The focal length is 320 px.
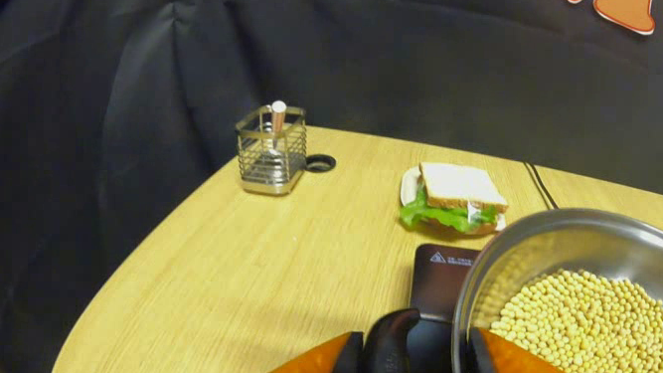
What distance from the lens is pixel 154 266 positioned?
1.013ft

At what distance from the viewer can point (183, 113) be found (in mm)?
650

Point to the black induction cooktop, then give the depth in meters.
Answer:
(441,273), 0.255 meters

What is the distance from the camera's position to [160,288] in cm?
28.2

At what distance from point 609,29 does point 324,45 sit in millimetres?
580

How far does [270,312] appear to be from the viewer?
0.272 metres

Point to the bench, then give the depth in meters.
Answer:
[221,283], 0.300 meters

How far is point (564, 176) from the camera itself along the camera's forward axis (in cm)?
53.6

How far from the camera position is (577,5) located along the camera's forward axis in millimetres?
358

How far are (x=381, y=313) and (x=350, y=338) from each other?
0.147 metres

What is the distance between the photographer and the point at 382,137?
26.05 inches

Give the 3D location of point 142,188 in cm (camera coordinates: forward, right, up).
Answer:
(62.9, -43.4, -0.1)

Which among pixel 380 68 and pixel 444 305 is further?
pixel 380 68

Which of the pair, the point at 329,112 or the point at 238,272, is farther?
the point at 329,112

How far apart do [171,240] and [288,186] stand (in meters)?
0.183

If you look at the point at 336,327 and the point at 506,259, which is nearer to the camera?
the point at 506,259

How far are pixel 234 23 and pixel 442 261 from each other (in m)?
0.710

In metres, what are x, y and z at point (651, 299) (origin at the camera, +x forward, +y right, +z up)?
(0.163, 0.290, -0.124)

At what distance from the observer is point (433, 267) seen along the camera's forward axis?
26.3 centimetres
